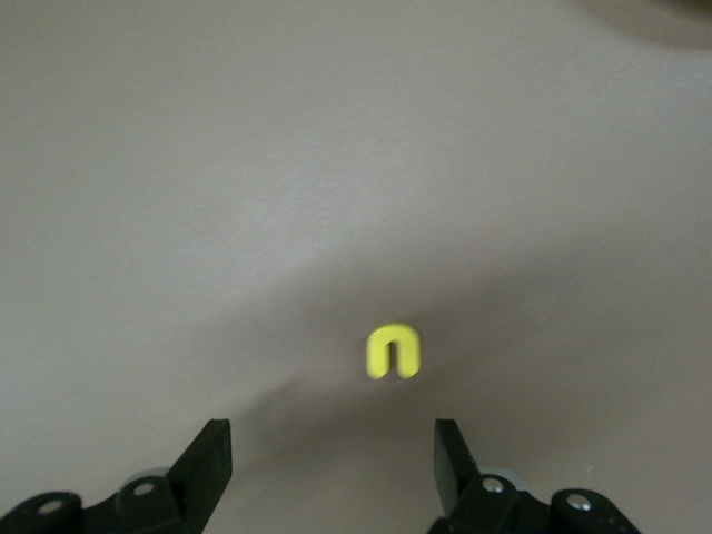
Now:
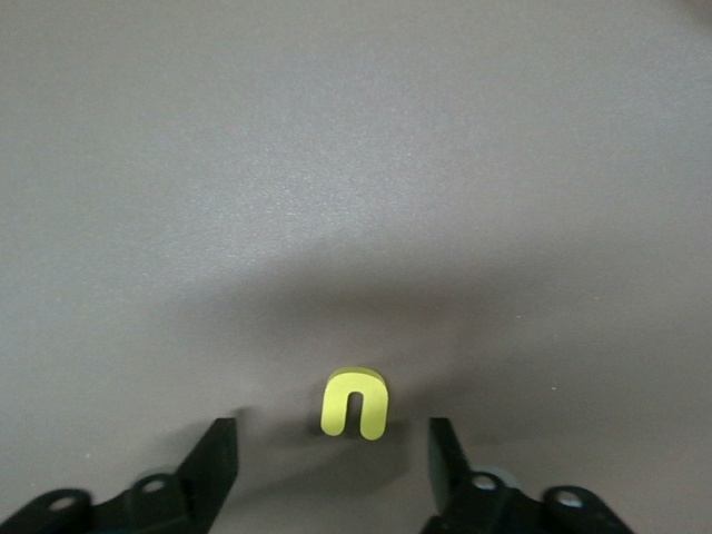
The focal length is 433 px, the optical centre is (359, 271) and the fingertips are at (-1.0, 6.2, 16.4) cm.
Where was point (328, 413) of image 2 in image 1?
[372, 360]
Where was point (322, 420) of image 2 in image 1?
[367, 367]
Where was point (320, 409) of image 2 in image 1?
[365, 359]
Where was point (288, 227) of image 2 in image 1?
[321, 229]
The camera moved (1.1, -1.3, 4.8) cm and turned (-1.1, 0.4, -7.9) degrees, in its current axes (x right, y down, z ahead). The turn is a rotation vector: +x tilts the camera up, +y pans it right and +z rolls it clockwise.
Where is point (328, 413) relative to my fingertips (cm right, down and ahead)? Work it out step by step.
In image 1: (372, 360)
Lens distortion: small
With the camera's turn undone = (372, 360) rotated by (1.1, -0.4, 7.9) degrees = (357, 352)
Disparity in y = 352 - 413 = -61 px
Pixels from centre = 352 - 271 = 81 px
Depth = (focal length * move down - pixels from centre * move ahead) / disparity = (433 * (-1.3) - 81 * 4.8) / (-61) = (-562.9 - 388.8) / (-61) = -951.7 / (-61) = 15.6 cm
Right of the camera = (x - centre x) * depth / focal length = (328 - 359) * 15.6 / 433 = -1.1 cm
Down from the camera = (y - centre y) * depth / focal length = (413 - 271) * 15.6 / 433 = 5.1 cm
Offset = (right, down, depth) - fingertips = (-1.1, 5.1, 15.6) - (-1.0, 6.2, 16.4) = (-0.1, -1.1, -0.8) cm
If I closed now, would that point be between the fingertips? maybe
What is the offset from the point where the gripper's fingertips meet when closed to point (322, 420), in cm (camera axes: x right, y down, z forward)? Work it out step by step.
In image 1: (367, 367)
Lens distortion: small
With the camera's turn undone = (367, 367) rotated by (1.1, -0.4, 7.9) degrees = (351, 358)
Disparity in y = 358 - 420 = -62 px
Pixels from centre = 358 - 271 = 87 px
Depth = (focal length * move down - pixels from centre * move ahead) / disparity = (433 * (-1.3) - 87 * 4.8) / (-62) = (-562.9 - 417.6) / (-62) = -980.5 / (-62) = 15.8 cm
Right of the camera = (x - centre x) * depth / focal length = (322 - 359) * 15.8 / 433 = -1.4 cm
Down from the camera = (y - centre y) * depth / focal length = (420 - 271) * 15.8 / 433 = 5.4 cm
Offset = (right, down, depth) - fingertips = (-1.4, 5.4, 15.8) - (-1.0, 6.2, 16.4) = (-0.4, -0.8, -0.6) cm
If I closed now, would that point be between the fingertips? yes
